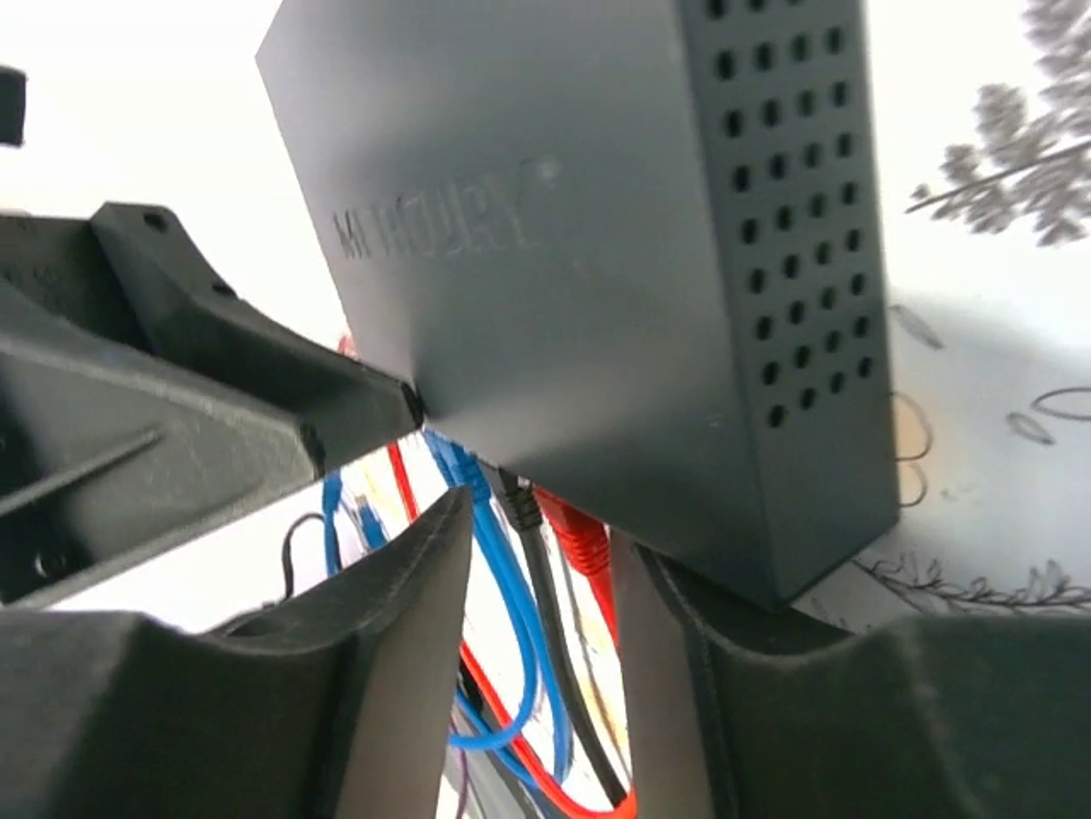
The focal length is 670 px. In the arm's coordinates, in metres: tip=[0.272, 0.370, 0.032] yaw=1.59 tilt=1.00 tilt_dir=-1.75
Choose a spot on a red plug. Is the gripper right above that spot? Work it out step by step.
Red plug: pixel (582, 536)
Spot straight below the gripper: (547, 499)
Gap right in the image ≈ 0.010 m
Gap up in the image ≈ -0.004 m
Image right, in the arm's axes = (cos(yaw), sin(yaw)) = (cos(1.59), sin(1.59)) = (-0.019, 1.000)
Image up, in the arm's axes = (-sin(yaw), cos(yaw)) = (-1.000, -0.019)
Move = gap right × image right + gap up × image up = 0.010 × (-0.019, 1.000) + (-0.004) × (-1.000, -0.019) = (0.004, 0.010) m
New position = tip + move = (0.272, 0.370) + (0.004, 0.010) = (0.276, 0.380) m
Length of the move = √(0.004² + 0.010²) = 0.011 m
Lined up (within 0.02 m)? 0.011 < 0.02, so yes
